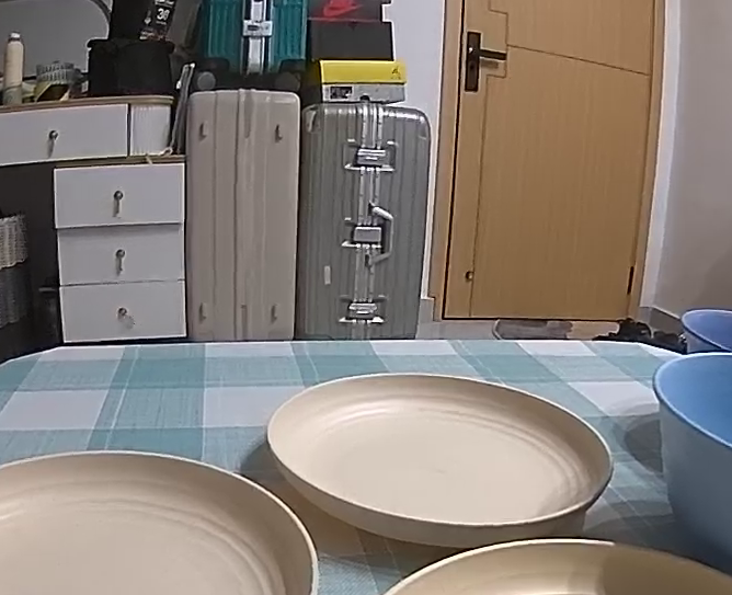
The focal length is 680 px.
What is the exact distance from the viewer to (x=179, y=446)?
390mm

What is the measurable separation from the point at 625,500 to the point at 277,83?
164.6 centimetres

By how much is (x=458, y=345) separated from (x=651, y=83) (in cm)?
239.4

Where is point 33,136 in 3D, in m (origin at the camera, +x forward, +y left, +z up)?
(1.589, 0.861, 0.457)

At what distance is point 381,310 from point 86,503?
161.8cm

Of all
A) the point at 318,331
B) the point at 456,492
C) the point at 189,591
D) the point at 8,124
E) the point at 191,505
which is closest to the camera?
the point at 189,591

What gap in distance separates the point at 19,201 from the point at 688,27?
2.557m

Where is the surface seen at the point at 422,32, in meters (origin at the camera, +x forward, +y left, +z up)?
(2.281, -0.206, 0.961)

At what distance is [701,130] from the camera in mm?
2400

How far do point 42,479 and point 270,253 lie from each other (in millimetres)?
1535

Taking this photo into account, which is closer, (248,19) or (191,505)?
(191,505)

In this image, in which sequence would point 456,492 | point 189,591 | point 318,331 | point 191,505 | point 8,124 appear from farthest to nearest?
point 318,331 → point 8,124 → point 456,492 → point 191,505 → point 189,591

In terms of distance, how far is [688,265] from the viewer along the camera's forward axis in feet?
8.268

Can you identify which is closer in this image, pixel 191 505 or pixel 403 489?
pixel 191 505

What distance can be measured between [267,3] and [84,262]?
86.0 centimetres

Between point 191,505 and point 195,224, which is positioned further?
point 195,224

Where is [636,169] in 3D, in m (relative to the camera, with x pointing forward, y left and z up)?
(2.603, -1.112, 0.563)

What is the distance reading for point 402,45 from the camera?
2.277m

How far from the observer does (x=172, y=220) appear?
1.728 meters

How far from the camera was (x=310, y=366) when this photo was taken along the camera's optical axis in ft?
1.807

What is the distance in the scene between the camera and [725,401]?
0.349 meters

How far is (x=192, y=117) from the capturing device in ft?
5.518

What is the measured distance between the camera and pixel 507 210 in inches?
99.28
